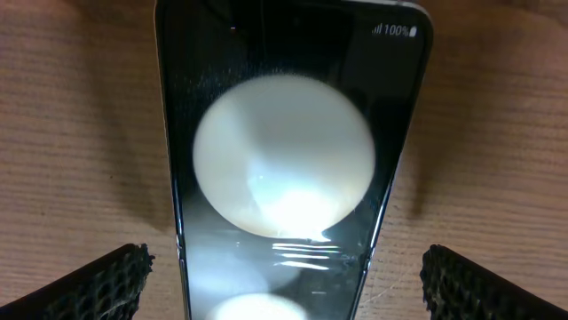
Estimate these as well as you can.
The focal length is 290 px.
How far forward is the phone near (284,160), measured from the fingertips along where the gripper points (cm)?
0.7 cm
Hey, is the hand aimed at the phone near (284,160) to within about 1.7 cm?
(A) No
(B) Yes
A
